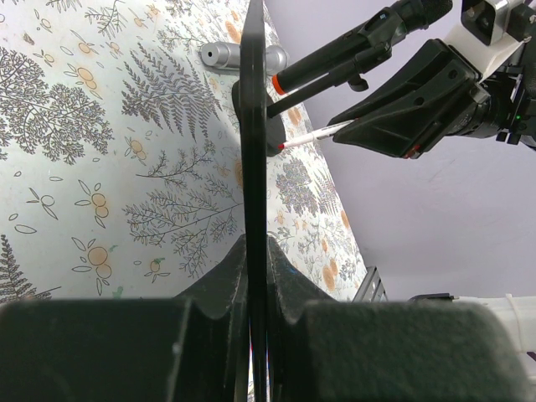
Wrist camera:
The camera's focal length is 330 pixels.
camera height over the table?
The camera is at 7.1 in.
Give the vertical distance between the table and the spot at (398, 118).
Its height is 6.8 in.
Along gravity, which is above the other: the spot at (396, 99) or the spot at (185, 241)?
The spot at (396, 99) is higher.
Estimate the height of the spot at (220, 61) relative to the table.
It's 0.7 in up.
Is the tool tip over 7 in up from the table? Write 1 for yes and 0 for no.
0
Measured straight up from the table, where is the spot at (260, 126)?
Its height is 6.0 in.
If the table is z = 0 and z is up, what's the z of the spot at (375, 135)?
Its height is 5.9 in.
